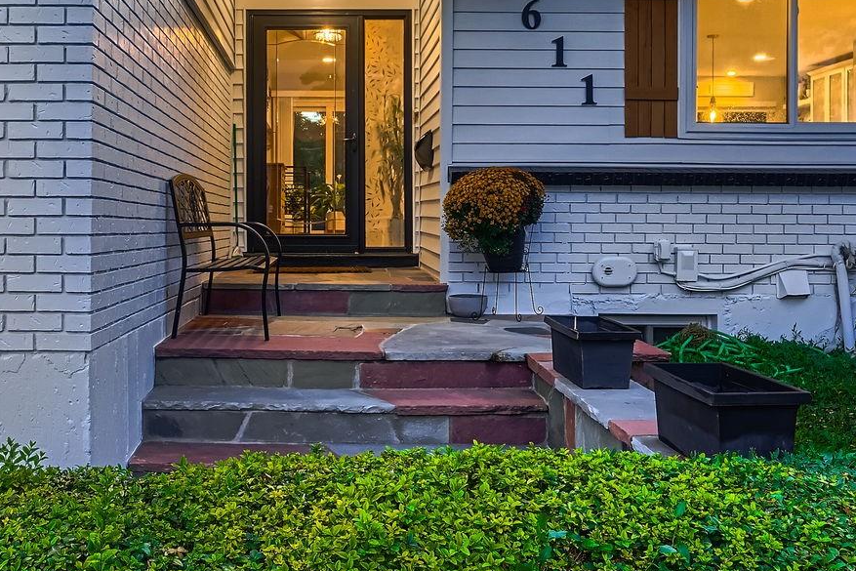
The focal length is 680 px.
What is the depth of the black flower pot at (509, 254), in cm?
453.9
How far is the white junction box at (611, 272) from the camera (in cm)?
468.8
